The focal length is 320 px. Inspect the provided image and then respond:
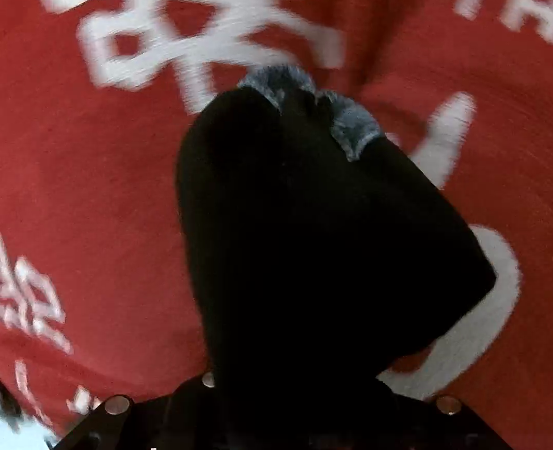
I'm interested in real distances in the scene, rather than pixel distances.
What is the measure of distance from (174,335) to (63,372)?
345 millimetres

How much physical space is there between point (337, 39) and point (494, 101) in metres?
0.104

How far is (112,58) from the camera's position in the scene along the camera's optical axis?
5.79 inches

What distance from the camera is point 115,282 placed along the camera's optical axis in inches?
10.10

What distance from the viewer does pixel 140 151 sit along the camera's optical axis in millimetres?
180

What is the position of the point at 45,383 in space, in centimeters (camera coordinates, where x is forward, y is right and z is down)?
(48.0, -49.7, 33.1)

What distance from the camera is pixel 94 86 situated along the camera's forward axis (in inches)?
6.15

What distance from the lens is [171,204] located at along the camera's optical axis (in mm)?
207

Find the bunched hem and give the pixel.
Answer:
[354,124]

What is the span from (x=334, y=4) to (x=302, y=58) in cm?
3.9

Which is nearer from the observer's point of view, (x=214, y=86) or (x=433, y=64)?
(x=433, y=64)

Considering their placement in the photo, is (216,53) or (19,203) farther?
(19,203)

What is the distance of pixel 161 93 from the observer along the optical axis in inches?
6.30

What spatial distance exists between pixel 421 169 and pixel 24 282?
1.323ft

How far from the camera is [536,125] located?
82 millimetres

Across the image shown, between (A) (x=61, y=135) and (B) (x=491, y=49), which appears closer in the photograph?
(B) (x=491, y=49)

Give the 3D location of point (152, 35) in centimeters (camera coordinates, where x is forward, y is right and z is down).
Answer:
(14.1, -6.8, -10.3)

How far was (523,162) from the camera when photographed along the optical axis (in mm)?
88
